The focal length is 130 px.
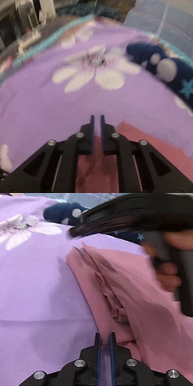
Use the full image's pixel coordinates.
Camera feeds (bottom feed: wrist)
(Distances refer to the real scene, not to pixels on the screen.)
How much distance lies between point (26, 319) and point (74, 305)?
0.185 feet

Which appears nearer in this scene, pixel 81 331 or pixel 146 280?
pixel 81 331

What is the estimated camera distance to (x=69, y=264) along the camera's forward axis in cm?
19.7

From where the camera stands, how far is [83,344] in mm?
121

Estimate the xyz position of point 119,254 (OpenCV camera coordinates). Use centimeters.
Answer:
(4.8, -7.4, 27.6)

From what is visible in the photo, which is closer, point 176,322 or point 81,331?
point 81,331

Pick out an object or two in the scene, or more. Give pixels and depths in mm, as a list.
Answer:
- pink garment [153,318]: 161 mm

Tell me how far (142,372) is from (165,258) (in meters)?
0.109

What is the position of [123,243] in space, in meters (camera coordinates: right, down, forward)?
(0.073, -0.130, 0.361)

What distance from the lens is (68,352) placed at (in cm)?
11.0

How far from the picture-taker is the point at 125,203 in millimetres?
82

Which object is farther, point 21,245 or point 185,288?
point 21,245

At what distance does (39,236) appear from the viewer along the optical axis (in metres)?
0.247

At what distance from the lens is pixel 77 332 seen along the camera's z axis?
0.128 metres

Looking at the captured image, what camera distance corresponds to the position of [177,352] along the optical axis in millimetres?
138

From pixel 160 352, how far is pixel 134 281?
115mm

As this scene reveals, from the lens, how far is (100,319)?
0.141 meters

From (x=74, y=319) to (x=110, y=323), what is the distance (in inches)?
1.53
